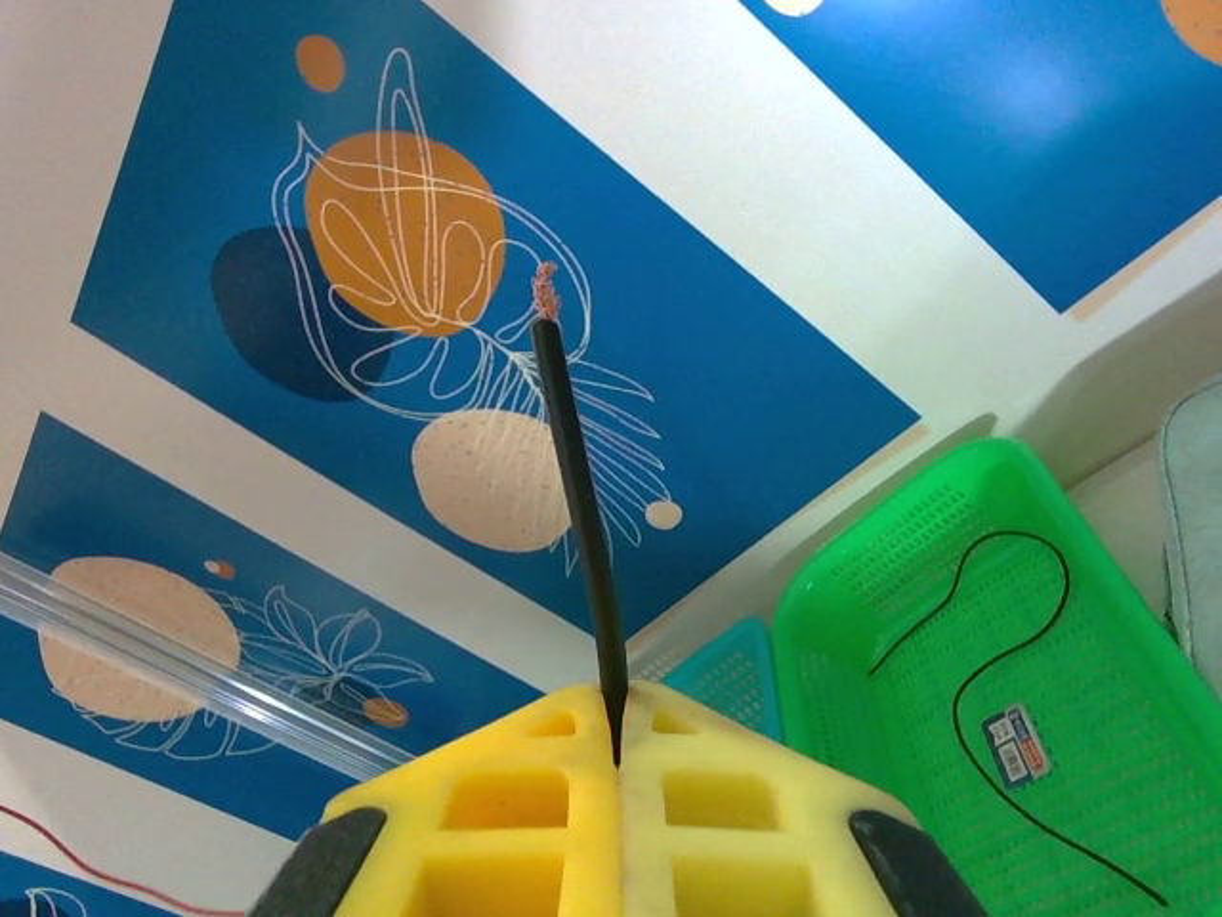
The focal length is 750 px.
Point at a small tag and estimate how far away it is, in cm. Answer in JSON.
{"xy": [1016, 746], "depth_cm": 52.3}
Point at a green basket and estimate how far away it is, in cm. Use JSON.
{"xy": [1127, 717], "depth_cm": 47.2}
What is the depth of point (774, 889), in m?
0.06
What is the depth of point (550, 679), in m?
0.88
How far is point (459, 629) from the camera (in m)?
0.85
